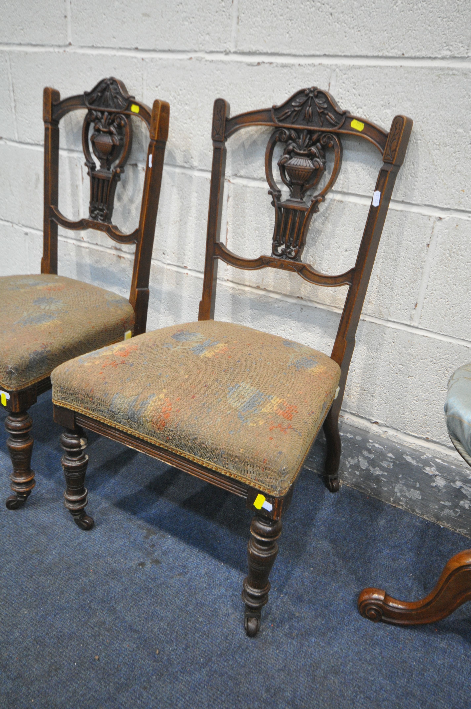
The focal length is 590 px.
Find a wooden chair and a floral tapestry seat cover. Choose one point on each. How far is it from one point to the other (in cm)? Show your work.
Wooden chair: at (226, 364), depth: about 114.4 cm
Floral tapestry seat cover: at (211, 397), depth: about 105.4 cm
Gap in the image plane: about 6.2 cm
Depth gap = 114.4 - 105.4 = 9.0 cm
Distance = sqrt(gap in the image plane^2 + depth gap^2) = sqrt(6.2^2 + 9.0^2) = 10.9 cm
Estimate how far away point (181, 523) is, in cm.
136.2
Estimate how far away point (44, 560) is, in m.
1.229
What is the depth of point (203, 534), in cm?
133.7
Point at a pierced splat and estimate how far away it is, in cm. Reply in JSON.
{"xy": [106, 142], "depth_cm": 146.4}
